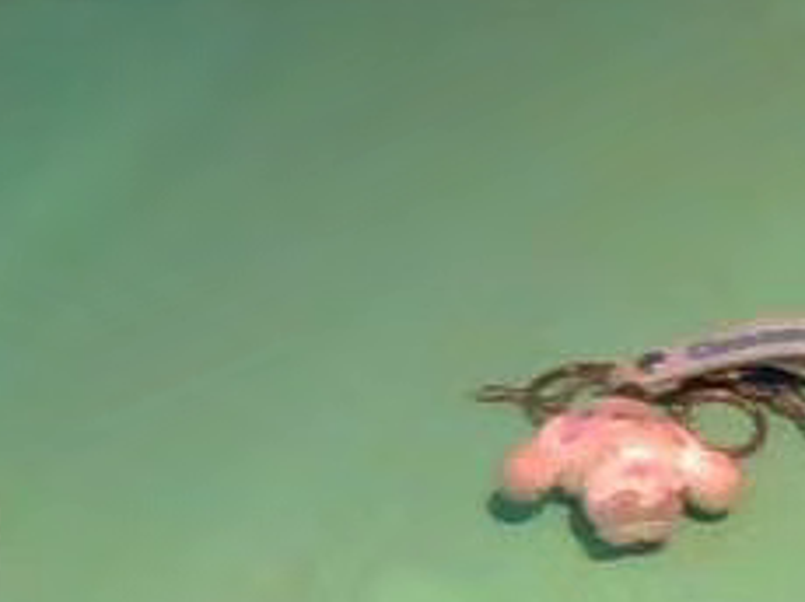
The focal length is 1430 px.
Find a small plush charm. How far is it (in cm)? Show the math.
Position in the image: (614, 449)
Edges: (535, 431), (713, 513)
Apparent span = sqrt((713 - 535)^2 + (513 - 431)^2) = 196 px
Real span: about 4.5 cm
Depth = focal length * real span / apparent span = 1430 * 4.5 / 196 = 32.8 cm
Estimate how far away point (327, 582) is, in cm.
32.9
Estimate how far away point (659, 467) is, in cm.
32.8
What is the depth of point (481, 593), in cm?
32.2
